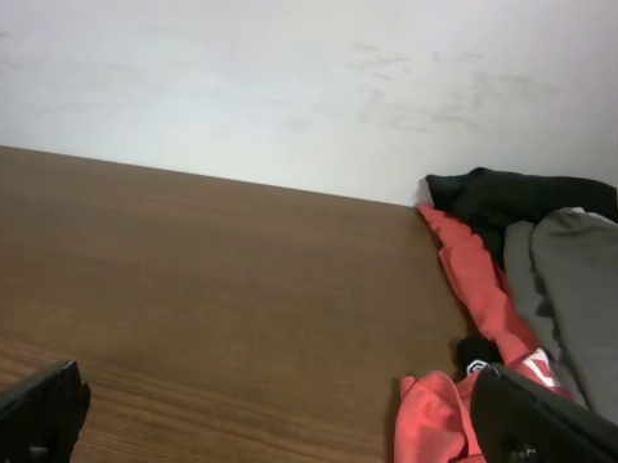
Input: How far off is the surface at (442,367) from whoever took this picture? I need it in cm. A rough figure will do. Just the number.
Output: 35
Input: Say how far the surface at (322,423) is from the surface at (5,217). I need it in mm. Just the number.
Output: 429
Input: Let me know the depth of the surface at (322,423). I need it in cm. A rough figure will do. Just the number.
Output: 28
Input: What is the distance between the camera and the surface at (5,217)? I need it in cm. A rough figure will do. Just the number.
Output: 46
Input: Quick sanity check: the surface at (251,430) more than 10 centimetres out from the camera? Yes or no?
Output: Yes.
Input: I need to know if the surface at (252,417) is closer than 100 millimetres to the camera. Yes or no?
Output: No.
